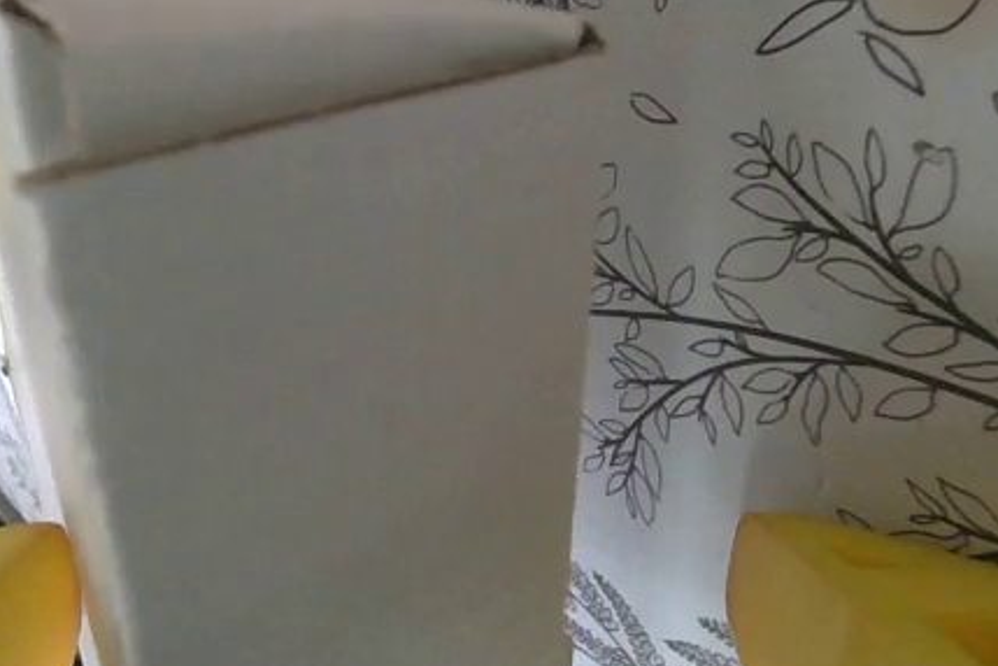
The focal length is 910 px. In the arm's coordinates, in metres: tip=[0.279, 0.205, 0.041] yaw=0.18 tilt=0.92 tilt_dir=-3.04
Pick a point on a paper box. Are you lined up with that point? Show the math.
Paper box: at (284, 171)
Spot straight below the gripper: (605, 446)
Error right in the image: about 0.012 m, ignoring height (the point only appears left of the landing spot because of the viewpoint)
Error up in the image: about 0.050 m
Image right, in the arm's axes = (cos(yaw), sin(yaw)) = (cos(0.18), sin(0.18)) = (0.984, 0.179)
Image up, in the arm's axes = (-sin(yaw), cos(yaw)) = (-0.179, 0.984)
Move = error right * image right + error up * image up = 0.012 * (0.984, 0.179) + 0.050 * (-0.179, 0.984) = (0.003, 0.051) m
New position = tip + move = (0.279, 0.205) + (0.003, 0.051) = (0.282, 0.256) m
Length of the move = sqrt(0.003^2 + 0.051^2) = 0.051 m
Lined up (within 0.02 m)? 0.051 >= 0.02, so no
